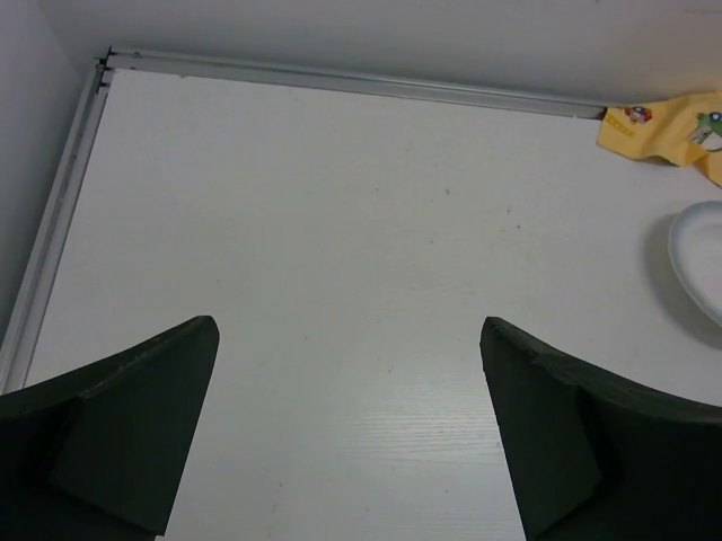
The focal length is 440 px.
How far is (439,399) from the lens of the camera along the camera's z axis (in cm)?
49.5

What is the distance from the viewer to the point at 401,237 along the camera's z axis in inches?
22.29

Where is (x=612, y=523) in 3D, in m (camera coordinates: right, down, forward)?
(0.042, 0.042, 0.074)

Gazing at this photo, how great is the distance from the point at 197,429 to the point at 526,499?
0.410 meters

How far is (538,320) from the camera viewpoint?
1.804 ft

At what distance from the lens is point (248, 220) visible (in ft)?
1.786

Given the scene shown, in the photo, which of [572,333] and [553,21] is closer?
[572,333]

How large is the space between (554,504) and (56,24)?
2.545ft

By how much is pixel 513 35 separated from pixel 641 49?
0.200m

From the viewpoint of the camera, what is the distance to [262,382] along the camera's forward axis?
0.474 meters

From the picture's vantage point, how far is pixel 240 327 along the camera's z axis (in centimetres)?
49.3

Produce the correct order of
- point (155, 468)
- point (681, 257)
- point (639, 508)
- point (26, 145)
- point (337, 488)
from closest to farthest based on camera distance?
point (639, 508)
point (155, 468)
point (337, 488)
point (26, 145)
point (681, 257)

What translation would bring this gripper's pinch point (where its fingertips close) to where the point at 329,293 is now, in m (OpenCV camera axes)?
(-0.034, 0.004, 0.374)

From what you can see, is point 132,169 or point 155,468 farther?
point 132,169

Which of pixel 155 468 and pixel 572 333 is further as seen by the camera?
pixel 572 333

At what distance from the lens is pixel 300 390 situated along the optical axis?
0.476m

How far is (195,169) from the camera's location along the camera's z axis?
562mm

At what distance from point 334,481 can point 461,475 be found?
0.136 meters

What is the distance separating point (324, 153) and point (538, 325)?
0.358 metres

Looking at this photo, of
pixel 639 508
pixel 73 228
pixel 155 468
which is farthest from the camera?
pixel 73 228

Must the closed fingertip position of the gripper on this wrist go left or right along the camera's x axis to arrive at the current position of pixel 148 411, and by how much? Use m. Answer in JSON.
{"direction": "left", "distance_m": 0.045}

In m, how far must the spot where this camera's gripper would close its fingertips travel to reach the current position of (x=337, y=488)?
0.357

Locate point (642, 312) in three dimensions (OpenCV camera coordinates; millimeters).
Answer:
(368, 48, 577)

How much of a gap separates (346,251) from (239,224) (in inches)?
5.34

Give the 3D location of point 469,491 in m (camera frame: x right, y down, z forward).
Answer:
(0.112, 0.228, 0.463)

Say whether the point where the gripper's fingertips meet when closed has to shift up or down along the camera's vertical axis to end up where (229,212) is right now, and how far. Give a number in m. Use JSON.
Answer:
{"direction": "up", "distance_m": 0.096}

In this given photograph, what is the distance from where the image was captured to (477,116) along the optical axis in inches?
26.33
